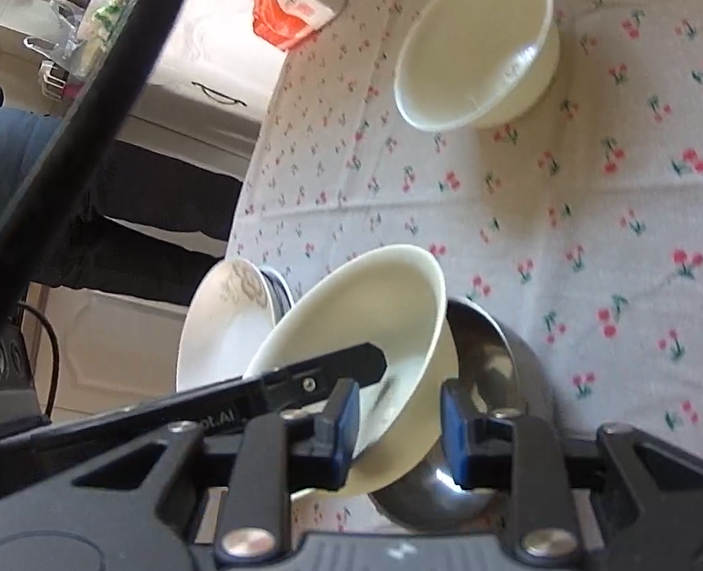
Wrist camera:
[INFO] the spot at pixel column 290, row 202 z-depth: 41.8 centimetres
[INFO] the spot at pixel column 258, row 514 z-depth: 6.5 centimetres
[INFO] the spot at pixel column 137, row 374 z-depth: 113.3 centimetres
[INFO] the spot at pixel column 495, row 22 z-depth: 25.0 centimetres
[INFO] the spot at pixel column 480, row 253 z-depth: 24.1 centimetres
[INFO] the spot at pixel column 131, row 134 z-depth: 110.7 centimetres
